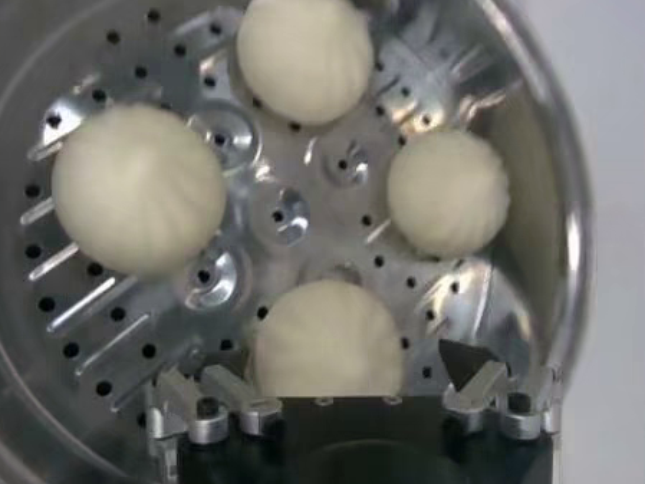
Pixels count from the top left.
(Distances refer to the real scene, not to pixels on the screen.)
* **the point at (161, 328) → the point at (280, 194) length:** 9.3 cm.
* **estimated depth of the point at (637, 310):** 39.3 cm.
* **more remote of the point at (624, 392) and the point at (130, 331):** The point at (624, 392).
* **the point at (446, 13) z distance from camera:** 27.5 cm.
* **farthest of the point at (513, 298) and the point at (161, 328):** The point at (513, 298).
